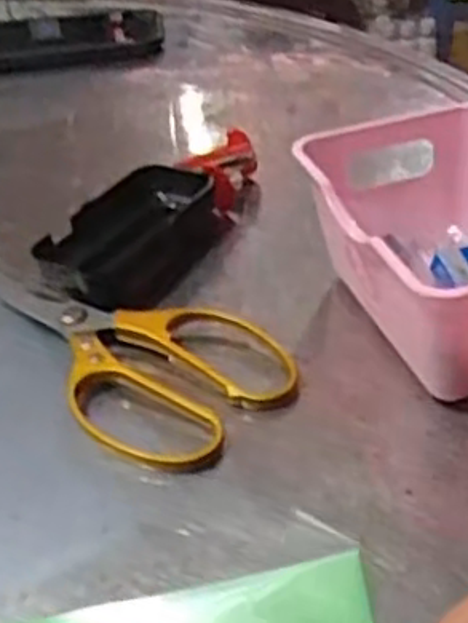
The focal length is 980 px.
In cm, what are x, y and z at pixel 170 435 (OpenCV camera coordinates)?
(-2.7, 5.2, 41.3)

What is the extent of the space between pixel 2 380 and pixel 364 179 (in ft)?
0.649

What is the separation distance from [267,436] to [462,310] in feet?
0.329

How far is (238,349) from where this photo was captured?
0.454m

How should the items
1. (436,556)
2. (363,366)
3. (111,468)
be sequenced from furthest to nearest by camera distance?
(363,366)
(111,468)
(436,556)

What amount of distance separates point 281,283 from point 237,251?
0.043 metres

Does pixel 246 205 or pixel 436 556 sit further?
pixel 246 205

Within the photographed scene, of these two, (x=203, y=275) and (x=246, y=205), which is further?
(x=246, y=205)

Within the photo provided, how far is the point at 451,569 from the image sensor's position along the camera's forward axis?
0.346m

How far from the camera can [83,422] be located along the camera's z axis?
0.414 meters

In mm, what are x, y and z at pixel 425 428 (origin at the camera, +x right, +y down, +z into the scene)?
(79, 48, 398)

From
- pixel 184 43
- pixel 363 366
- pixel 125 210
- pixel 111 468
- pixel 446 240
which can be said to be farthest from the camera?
pixel 184 43

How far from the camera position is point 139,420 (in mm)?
423

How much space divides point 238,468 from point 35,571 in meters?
0.085

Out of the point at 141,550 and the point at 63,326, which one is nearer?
the point at 141,550

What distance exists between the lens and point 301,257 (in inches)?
20.19

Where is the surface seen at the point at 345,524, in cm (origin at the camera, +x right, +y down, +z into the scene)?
(4.2, 8.1, 36.8)

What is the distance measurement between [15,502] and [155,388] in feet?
0.258

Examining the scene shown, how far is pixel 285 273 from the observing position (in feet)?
1.645

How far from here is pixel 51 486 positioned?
39.4 centimetres

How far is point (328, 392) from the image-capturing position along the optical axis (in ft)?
1.401

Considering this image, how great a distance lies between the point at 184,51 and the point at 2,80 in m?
0.140

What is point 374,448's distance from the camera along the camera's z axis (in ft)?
1.295
